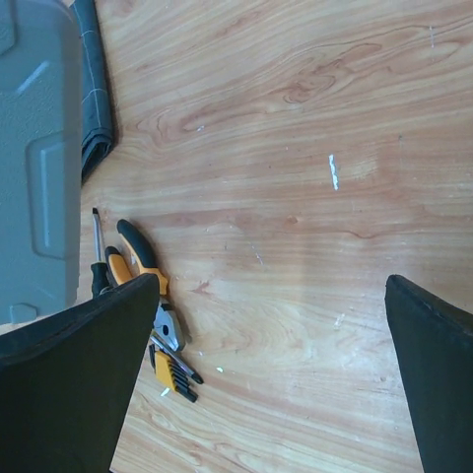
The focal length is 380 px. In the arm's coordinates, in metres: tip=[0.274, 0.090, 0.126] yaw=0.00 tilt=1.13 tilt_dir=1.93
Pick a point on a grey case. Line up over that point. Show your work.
Grey case: pixel (28, 59)
Where the gripper would land: (384, 286)
Gap right in the image ≈ -0.085 m
Gap up in the image ≈ 0.095 m
Image right, in the arm's axes = (cos(yaw), sin(yaw)) = (cos(0.00), sin(0.00)) = (1.000, 0.000)
Image up, in the arm's axes = (-sin(yaw), cos(yaw)) = (0.000, 1.000)
Move = gap right · image right + gap up · image up = -0.085 · (1.000, 0.000) + 0.095 · (0.000, 1.000) = (-0.085, 0.095) m
Goal = tip + move = (0.274, 0.090) + (-0.085, 0.095) = (0.189, 0.185) m
Length of the move = √((-0.085)² + 0.095²) = 0.127 m
Lined up before moving (within 0.02 m)? 0.127 ≥ 0.02, so no
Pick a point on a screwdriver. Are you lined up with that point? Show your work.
Screwdriver: pixel (98, 271)
Where the gripper would land: (384, 286)
Gap right in the image ≈ -0.328 m
Gap up in the image ≈ 0.016 m
Image right, in the arm's axes = (cos(yaw), sin(yaw)) = (cos(0.00), sin(0.00)) = (1.000, 0.000)
Image up, in the arm's axes = (-sin(yaw), cos(yaw)) = (0.000, 1.000)
Move = gap right · image right + gap up · image up = -0.328 · (1.000, 0.000) + 0.016 · (0.000, 1.000) = (-0.328, 0.016) m
Goal = tip + move = (0.274, 0.090) + (-0.328, 0.016) = (-0.054, 0.106) m
Length of the move = √((-0.328)² + 0.016²) = 0.328 m
Lined up (within 0.02 m)? 0.328 ≥ 0.02, so no
